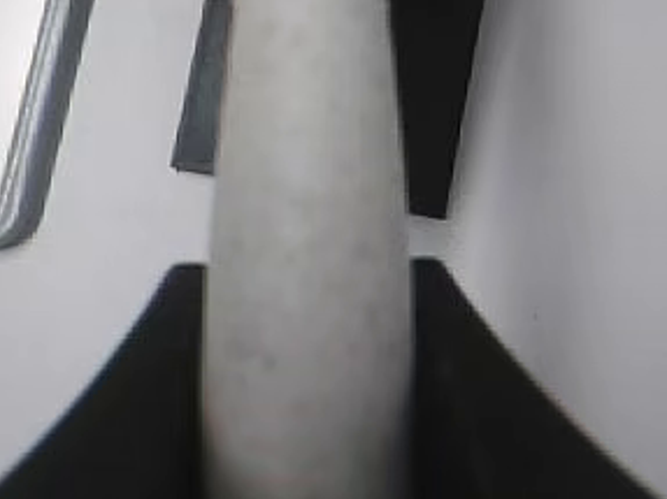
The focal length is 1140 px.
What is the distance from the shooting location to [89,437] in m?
0.086

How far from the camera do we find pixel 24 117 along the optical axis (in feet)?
1.047

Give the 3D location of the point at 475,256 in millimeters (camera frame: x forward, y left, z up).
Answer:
(324, -40, -2)

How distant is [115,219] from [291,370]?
240 mm

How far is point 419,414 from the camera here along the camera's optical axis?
0.097 m

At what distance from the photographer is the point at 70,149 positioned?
0.325m

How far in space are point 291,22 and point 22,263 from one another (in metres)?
0.241

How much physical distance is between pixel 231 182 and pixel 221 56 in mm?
227

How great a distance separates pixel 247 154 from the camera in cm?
10.0

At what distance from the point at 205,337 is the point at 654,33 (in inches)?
10.04

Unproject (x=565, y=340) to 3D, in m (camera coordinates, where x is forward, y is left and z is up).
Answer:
(0.324, -0.065, -0.025)

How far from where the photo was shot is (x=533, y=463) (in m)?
0.083

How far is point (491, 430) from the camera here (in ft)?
0.286

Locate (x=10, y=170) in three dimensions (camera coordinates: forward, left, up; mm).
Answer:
(319, 91, 22)

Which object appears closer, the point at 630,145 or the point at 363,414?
the point at 363,414

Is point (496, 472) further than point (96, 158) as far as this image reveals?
No

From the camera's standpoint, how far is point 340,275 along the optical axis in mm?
96

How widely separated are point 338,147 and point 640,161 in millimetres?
241

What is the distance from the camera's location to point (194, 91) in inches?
12.68

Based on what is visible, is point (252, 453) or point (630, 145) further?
point (630, 145)

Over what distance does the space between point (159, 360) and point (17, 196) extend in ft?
0.771
